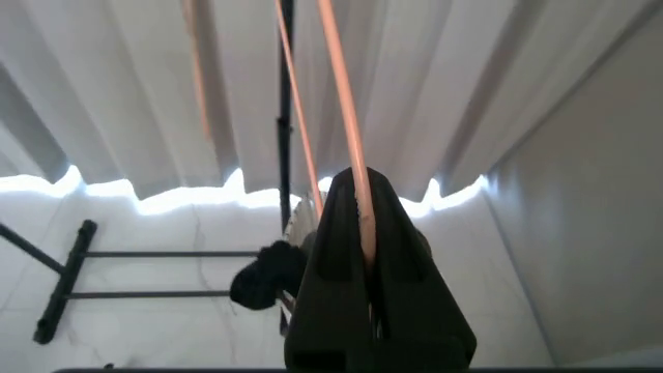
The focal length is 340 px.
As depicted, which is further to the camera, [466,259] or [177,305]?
[466,259]

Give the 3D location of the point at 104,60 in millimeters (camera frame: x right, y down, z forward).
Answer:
(-594, -330, 876)

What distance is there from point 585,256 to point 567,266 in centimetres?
7.6

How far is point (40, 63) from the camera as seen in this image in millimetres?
902

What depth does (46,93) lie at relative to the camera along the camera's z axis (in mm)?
980

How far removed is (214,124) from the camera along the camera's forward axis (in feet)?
3.514

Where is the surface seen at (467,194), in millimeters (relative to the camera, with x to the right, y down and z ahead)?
(602, 38, 1452)

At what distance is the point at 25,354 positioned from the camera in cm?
96.7

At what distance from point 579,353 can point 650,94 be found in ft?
2.619

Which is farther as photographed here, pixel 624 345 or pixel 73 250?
pixel 73 250

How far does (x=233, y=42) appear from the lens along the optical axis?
844mm

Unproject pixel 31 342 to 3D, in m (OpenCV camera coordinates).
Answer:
(-0.885, 0.468, 0.984)

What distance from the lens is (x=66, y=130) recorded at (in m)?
1.088

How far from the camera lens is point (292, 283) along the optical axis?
682mm

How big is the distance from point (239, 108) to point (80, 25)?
42.0cm

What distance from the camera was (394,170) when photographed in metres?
1.216

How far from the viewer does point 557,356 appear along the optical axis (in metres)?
1.114

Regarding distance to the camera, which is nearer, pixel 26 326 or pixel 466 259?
pixel 26 326

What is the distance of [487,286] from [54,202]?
164.7 cm

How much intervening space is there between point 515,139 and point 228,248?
1.137 m

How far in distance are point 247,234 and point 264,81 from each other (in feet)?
1.946
